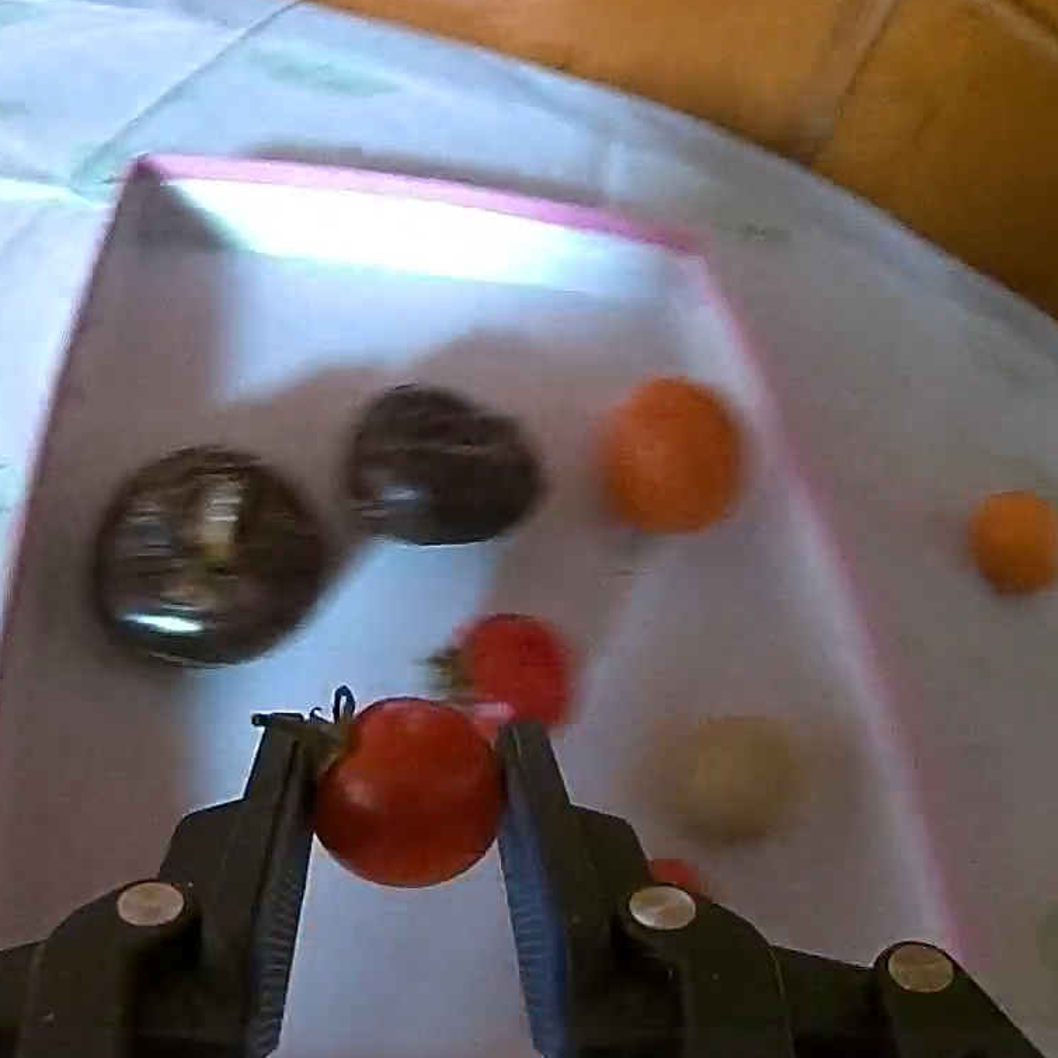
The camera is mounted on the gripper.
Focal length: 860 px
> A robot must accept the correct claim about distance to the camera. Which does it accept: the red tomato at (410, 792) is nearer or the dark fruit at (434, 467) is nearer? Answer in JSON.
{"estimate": "the red tomato is nearer"}
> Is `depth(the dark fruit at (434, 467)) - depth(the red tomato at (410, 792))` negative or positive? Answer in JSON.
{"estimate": "positive"}
